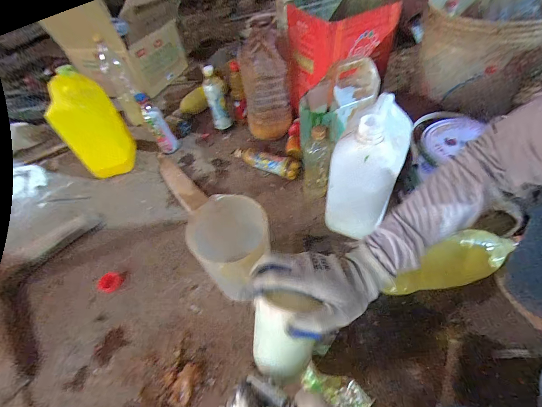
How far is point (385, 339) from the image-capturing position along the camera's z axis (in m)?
0.491

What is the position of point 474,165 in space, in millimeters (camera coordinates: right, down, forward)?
(234, -43, 299)

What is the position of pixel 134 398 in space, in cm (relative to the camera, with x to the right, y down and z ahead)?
(-24.4, 34.9, 46.4)

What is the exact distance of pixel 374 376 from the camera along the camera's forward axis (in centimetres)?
45.5

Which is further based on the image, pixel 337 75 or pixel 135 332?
pixel 337 75

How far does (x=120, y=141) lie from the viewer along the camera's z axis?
0.828 m

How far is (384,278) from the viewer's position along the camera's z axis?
0.992 ft

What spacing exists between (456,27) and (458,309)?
61.8cm

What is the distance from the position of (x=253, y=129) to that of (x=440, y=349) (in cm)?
77.0

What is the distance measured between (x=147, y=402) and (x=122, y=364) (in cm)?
9.1

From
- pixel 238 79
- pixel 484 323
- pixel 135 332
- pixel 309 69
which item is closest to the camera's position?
pixel 484 323

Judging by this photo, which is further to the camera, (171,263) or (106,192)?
(106,192)

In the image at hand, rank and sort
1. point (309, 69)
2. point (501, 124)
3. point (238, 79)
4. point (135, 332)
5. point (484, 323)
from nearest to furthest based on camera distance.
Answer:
1. point (501, 124)
2. point (484, 323)
3. point (135, 332)
4. point (309, 69)
5. point (238, 79)

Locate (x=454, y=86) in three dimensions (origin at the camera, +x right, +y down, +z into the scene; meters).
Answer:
(0.459, -0.293, 0.650)

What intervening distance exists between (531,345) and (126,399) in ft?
2.352

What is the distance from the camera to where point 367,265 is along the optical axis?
0.312m

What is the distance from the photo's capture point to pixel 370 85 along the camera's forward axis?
0.616 m

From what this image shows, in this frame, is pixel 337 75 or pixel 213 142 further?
pixel 213 142

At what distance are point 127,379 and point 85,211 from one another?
49.7cm

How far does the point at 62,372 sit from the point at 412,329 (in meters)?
0.677

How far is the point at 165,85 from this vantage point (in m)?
1.261

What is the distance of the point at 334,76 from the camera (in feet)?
2.065

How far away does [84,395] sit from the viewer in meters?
0.475
